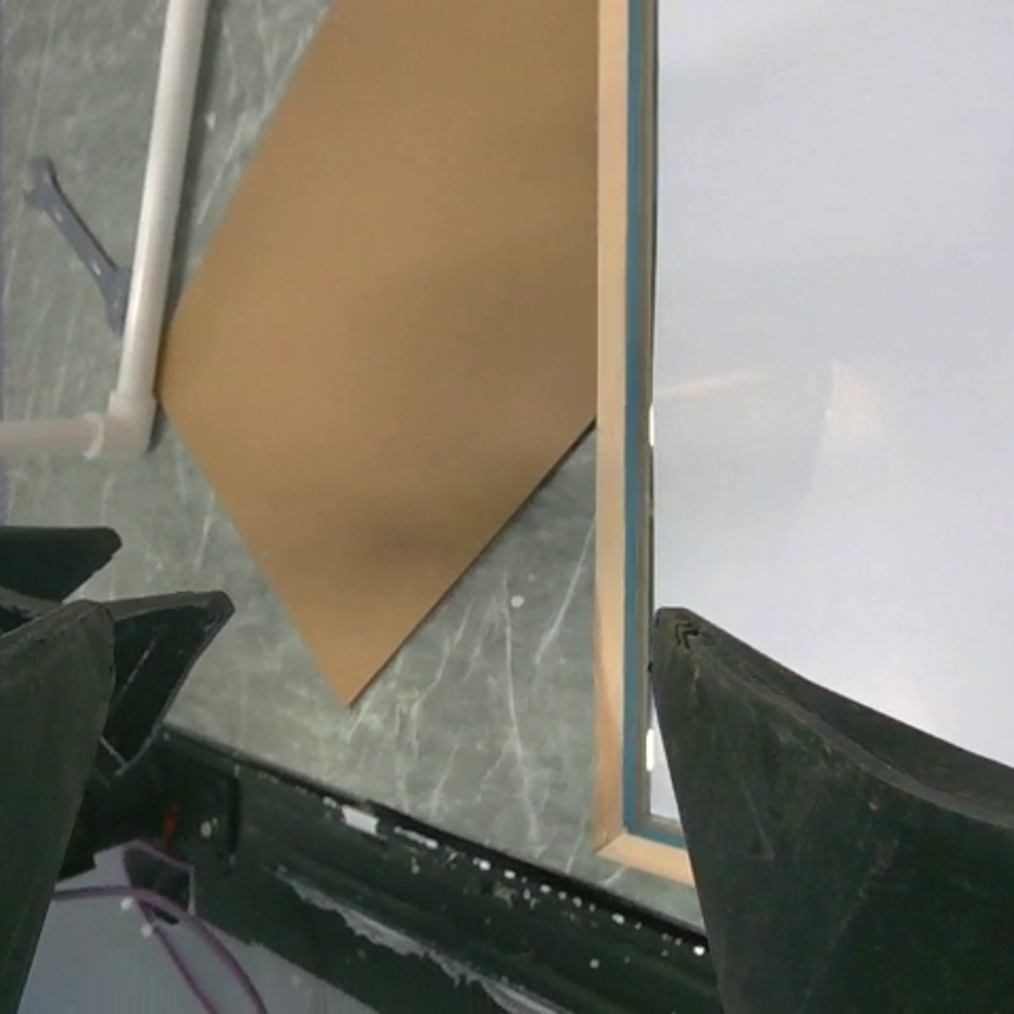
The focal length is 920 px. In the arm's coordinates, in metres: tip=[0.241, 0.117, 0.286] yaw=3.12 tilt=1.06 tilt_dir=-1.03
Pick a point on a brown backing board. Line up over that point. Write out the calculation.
Brown backing board: pixel (381, 364)
Where the gripper would land: (898, 530)
Offset right in the image ~ -0.273 m
Offset up in the image ~ 0.084 m
Image right, in the arm's axes = (cos(yaw), sin(yaw)) = (cos(3.12), sin(3.12)) = (-1.000, 0.022)
Image up, in the arm's axes = (-sin(yaw), cos(yaw)) = (-0.022, -1.000)
Move = offset right * image right + offset up * image up = -0.273 * (-1.000, 0.022) + 0.084 * (-0.022, -1.000) = (0.271, -0.090) m
Goal = tip + move = (0.241, 0.117) + (0.271, -0.090) = (0.512, 0.027) m
Distance to move = sqrt(0.271**2 + (-0.090)**2) = 0.286 m
Lined up before the move (within 0.02 m)? 0.286 >= 0.02, so no
